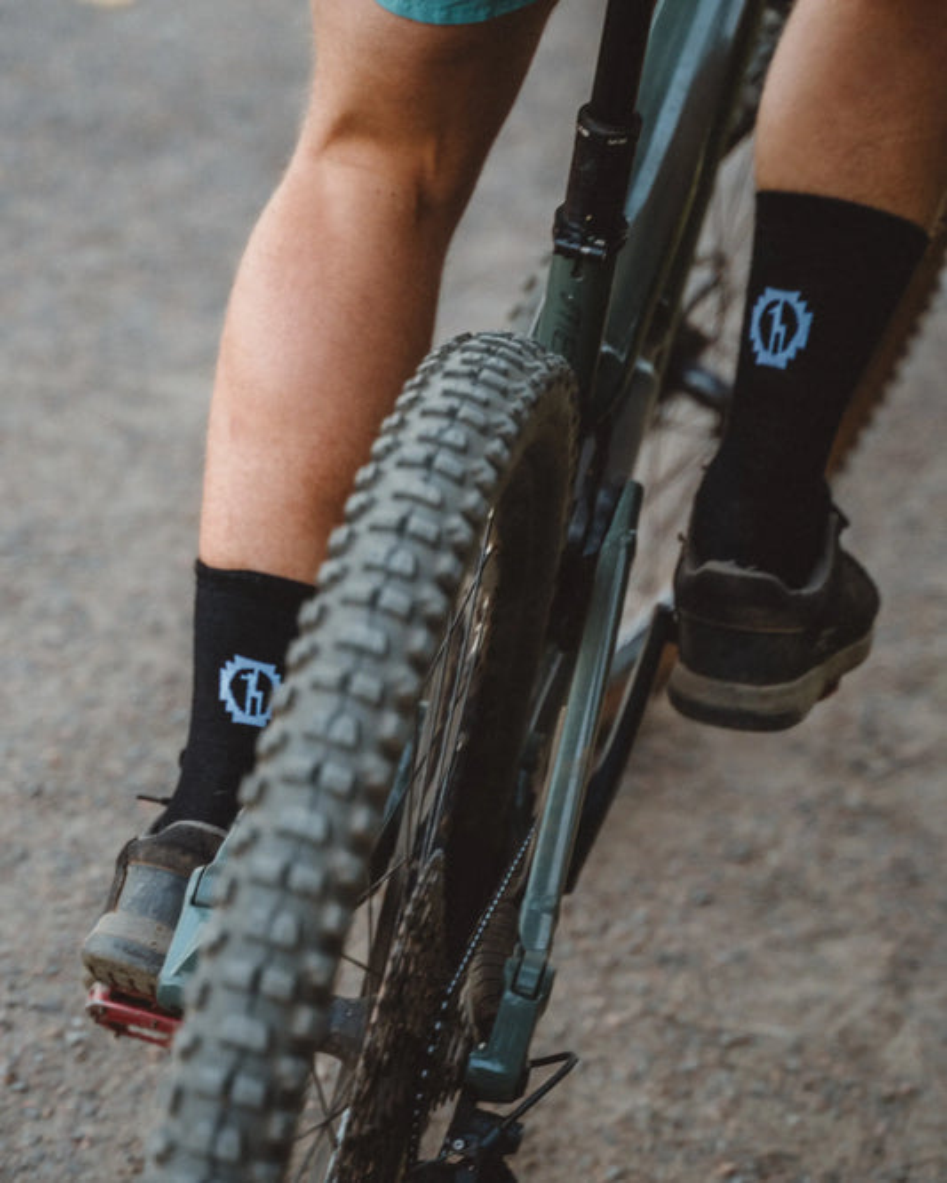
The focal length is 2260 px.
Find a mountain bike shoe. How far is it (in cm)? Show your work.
Position in the image: (768, 636)
Edge pixels: (668, 686), (875, 587)
Size in pixels = √((875 − 668)² + (686 − 587)²) = 229 px
Real size ≈ 11.6 cm
Distance from the camera = focal length × real size ÷ size in pixels = 2260 × 11.6 ÷ 229 = 114.5 cm
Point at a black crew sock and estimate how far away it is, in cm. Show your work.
Position in the image: (798, 373)
Edge pixels: (745, 565), (848, 203)
Size in pixels = √((848 − 745)² + (565 − 203)²) = 376 px
Real size ≈ 18.1 cm
Distance from the camera = focal length × real size ÷ size in pixels = 2260 × 18.1 ÷ 376 = 108.8 cm
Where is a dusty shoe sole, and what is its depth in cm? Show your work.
Position in the image: (761, 697)
Edge pixels: (677, 709), (864, 659)
Size in pixels = √((864 − 677)² + (709 − 659)²) = 194 px
Real size ≈ 9.9 cm
Distance from the camera = focal length × real size ÷ size in pixels = 2260 × 9.9 ÷ 194 = 115.3 cm
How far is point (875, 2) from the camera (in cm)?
103.0
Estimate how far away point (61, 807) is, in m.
1.315
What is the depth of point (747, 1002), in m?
1.267
